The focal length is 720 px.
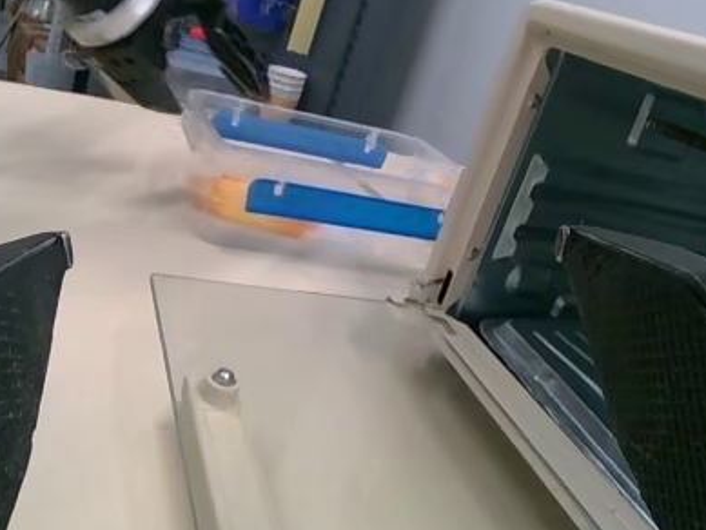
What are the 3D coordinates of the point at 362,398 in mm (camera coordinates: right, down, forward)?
(4, 63, 353)

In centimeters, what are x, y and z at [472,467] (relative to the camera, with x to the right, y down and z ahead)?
(5.1, 8.7, 32.5)

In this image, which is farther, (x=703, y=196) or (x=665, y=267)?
(x=703, y=196)

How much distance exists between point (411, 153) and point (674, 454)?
0.541m

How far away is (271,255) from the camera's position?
476mm

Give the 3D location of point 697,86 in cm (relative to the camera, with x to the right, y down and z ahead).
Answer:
(12.1, -6.3, 25.8)

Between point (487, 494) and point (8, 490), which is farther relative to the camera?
point (487, 494)

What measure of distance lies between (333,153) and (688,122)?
27.1 cm

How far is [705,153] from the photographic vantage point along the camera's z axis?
0.391m

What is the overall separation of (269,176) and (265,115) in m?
0.126

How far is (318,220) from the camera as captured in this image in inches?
17.13

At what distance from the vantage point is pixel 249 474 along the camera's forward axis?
0.252 meters

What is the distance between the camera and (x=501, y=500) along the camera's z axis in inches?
12.15

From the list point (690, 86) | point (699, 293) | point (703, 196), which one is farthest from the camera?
point (703, 196)

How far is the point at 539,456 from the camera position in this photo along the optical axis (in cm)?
30.2

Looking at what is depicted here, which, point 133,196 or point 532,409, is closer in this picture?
point 532,409

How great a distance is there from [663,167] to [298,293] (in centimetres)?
21.3

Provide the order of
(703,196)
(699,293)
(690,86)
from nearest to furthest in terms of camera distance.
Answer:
1. (699,293)
2. (690,86)
3. (703,196)

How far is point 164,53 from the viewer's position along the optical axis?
41.3 cm

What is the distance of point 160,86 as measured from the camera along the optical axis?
16.97 inches

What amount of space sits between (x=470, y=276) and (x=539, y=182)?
0.057 metres

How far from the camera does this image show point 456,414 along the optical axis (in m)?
0.362

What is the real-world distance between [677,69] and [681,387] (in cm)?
21.6
